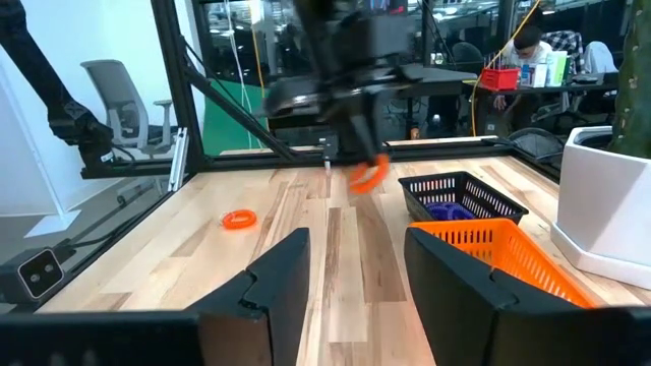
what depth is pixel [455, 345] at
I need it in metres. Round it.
0.07 metres
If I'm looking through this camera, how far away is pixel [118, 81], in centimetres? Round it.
279 centimetres
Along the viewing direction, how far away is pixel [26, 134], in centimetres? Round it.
248 centimetres
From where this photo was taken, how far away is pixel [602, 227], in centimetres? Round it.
32 centimetres
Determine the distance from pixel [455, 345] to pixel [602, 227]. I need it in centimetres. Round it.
35 centimetres
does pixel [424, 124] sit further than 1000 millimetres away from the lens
yes
